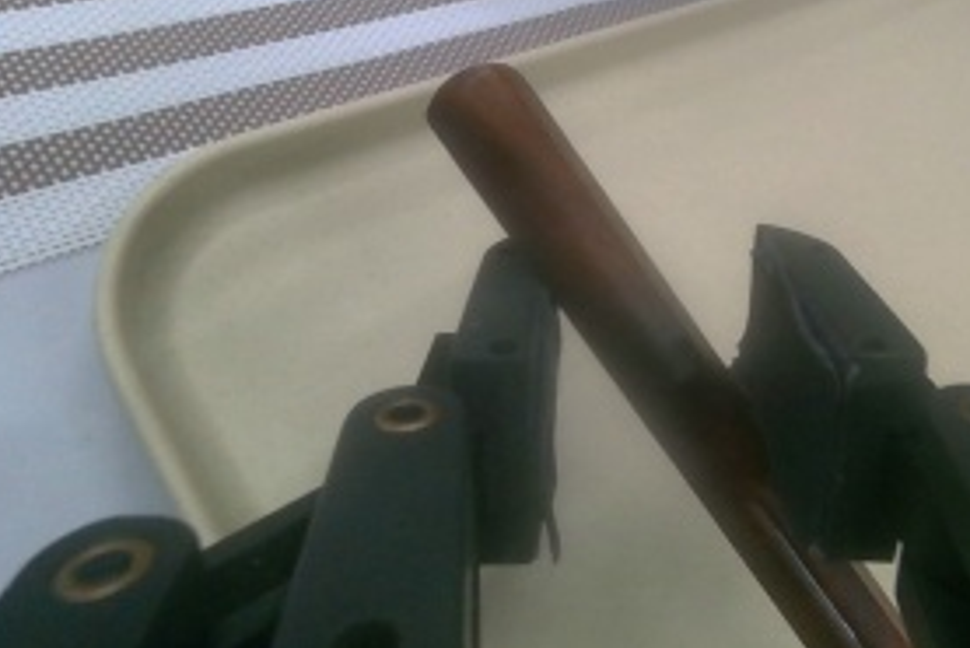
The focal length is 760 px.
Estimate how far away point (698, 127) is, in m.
0.20
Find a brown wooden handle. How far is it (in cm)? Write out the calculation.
Pixel: (541, 169)
Edge pixels: (636, 404), (713, 350)
Size in the image = √((713 - 636)² + (404 - 350)²) = 94 px
Physical size ≈ 1.1 cm
Depth = focal length × physical size / size in the image = 760 × 1.1 / 94 = 8.9 cm
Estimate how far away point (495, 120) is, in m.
0.08
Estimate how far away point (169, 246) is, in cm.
13.0
